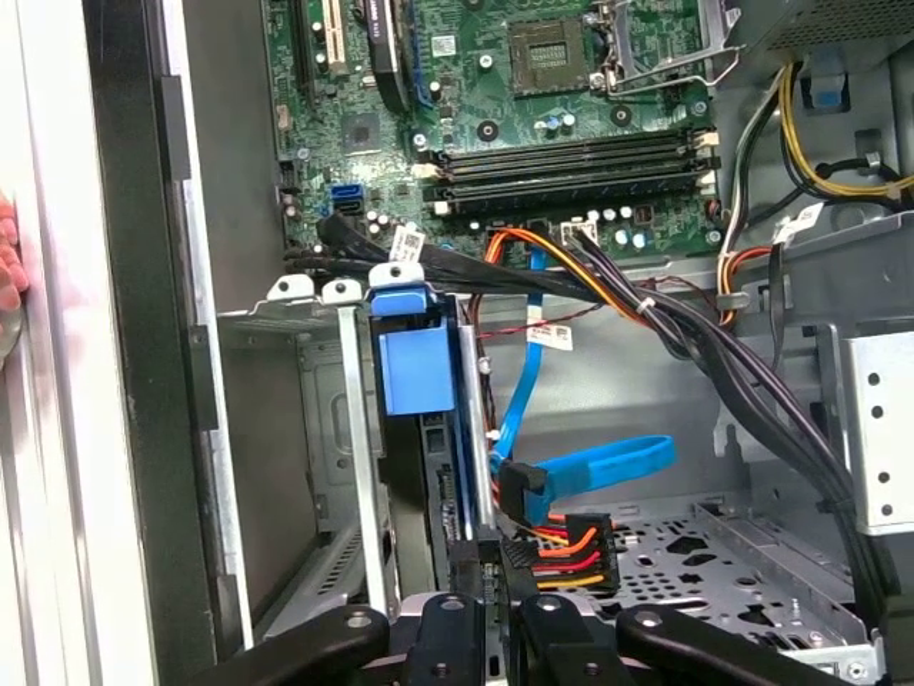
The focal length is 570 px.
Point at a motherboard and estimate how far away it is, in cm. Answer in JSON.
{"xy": [452, 120], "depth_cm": 32.0}
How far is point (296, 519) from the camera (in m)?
0.288
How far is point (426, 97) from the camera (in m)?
0.311
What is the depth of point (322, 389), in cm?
33.6
